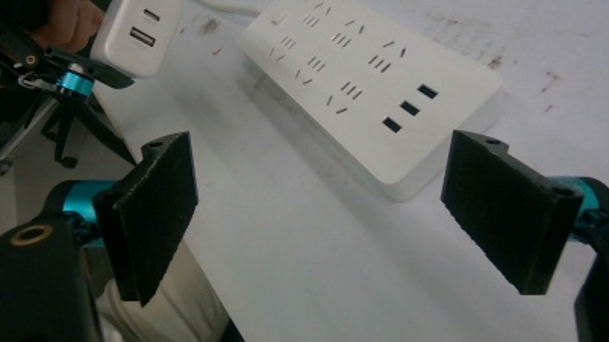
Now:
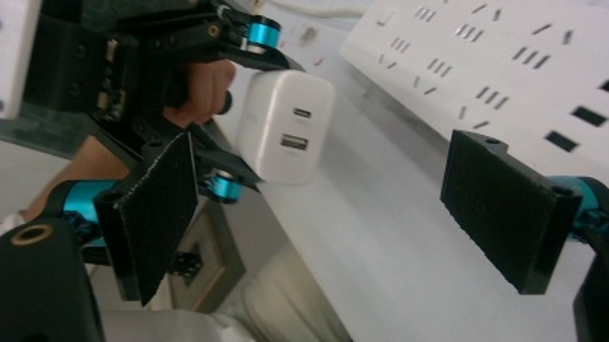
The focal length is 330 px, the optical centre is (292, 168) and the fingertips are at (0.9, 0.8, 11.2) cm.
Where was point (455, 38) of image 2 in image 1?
[330, 43]
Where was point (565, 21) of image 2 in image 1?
[403, 41]
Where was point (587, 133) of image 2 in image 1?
[407, 120]
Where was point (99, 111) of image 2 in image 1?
out of view
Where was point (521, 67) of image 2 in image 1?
[373, 70]
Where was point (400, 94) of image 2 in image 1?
[284, 83]
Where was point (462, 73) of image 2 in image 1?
[333, 70]
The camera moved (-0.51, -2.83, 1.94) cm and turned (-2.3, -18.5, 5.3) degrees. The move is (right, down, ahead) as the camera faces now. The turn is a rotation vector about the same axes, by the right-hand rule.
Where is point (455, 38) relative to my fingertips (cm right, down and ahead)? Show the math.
In image 1: (330, 43)
Lens distortion: small
With the camera's turn undone = (330, 43) rotated by (2.3, 18.5, -5.3) degrees = (434, 7)
Shift in y = 7 - 38 = -31 px
Pixels from centre = 7 - 168 = -161 px
Depth = (focal length * move down - pixels from centre * move ahead) / shift = (330 * (-2.83) - (-161) * 1.94) / (-31) = (-933.9 - (-312.34)) / (-31) = -621.56 / (-31) = 20.1 cm
Right of the camera = (x - centre x) * depth / focal length = (455 - 292) * 20.1 / 330 = 9.9 cm
Down from the camera = (y - centre y) * depth / focal length = (38 - 168) * 20.1 / 330 = -7.9 cm
Offset = (right, down, depth) - fingertips = (9.9, -7.9, 20.1) - (0.9, 0.8, 11.2) = (9.0, -8.7, 8.9) cm
Between the fingers? no
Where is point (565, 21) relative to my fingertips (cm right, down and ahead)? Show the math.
In image 1: (403, 41)
Lens distortion: small
With the camera's turn undone = (403, 41) rotated by (2.3, 18.5, -5.3) degrees = (528, -17)
Shift in y = -17 - 21 = -38 px
Pixels from centre = -17 - 168 = -185 px
Depth = (focal length * move down - pixels from centre * move ahead) / shift = (330 * (-2.83) - (-185) * 1.94) / (-38) = (-933.9 - (-358.9)) / (-38) = -575 / (-38) = 15.1 cm
Right of the camera = (x - centre x) * depth / focal length = (565 - 292) * 15.1 / 330 = 12.5 cm
Down from the camera = (y - centre y) * depth / focal length = (21 - 168) * 15.1 / 330 = -6.7 cm
Offset = (right, down, depth) - fingertips = (12.5, -6.7, 15.1) - (0.9, 0.8, 11.2) = (11.6, -7.5, 3.9) cm
Between the fingers? no
